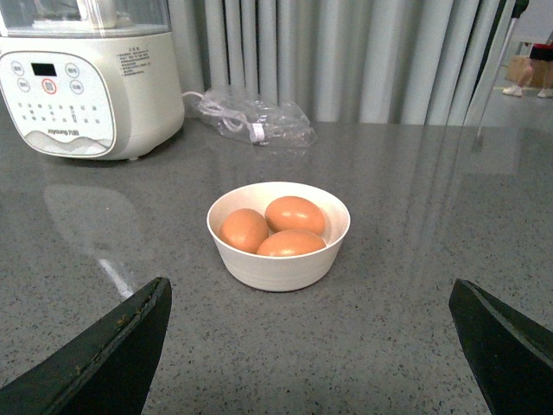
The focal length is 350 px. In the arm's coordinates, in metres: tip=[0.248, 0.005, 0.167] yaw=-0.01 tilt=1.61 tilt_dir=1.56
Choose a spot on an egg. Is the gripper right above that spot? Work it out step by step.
Egg: pixel (289, 242)
Going straight down, the gripper lands: below the picture
Gap right in the picture ≈ -0.001 m
Gap up in the picture ≈ 0.138 m
Picture right, in the arm's axes = (cos(yaw), sin(yaw)) = (cos(-0.01), sin(-0.01)) = (1.000, -0.010)
Picture up, in the arm's axes = (-sin(yaw), cos(yaw)) = (0.010, 1.000)
Move = gap right × picture right + gap up × picture up = -0.001 × (1.000, -0.010) + 0.138 × (0.010, 1.000) = (0.000, 0.138) m
Goal = tip + move = (0.248, 0.005) + (0.000, 0.138) = (0.248, 0.143) m
Distance to move = √(0.000² + 0.138²) = 0.138 m
Lined up (within 0.02 m)? 0.138 ≥ 0.02, so no
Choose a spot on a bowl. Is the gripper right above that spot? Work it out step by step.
Bowl: pixel (262, 272)
Going straight down, the gripper lands: below the picture
Gap right in the picture ≈ -0.021 m
Gap up in the picture ≈ 0.123 m
Picture right, in the arm's axes = (cos(yaw), sin(yaw)) = (cos(-0.01), sin(-0.01)) = (1.000, -0.010)
Picture up, in the arm's axes = (-sin(yaw), cos(yaw)) = (0.010, 1.000)
Move = gap right × picture right + gap up × picture up = -0.021 × (1.000, -0.010) + 0.123 × (0.010, 1.000) = (-0.020, 0.123) m
Goal = tip + move = (0.248, 0.005) + (-0.020, 0.123) = (0.228, 0.128) m
Distance to move = √((-0.020)² + 0.123²) = 0.125 m
Lined up (within 0.02 m)? 0.125 ≥ 0.02, so no
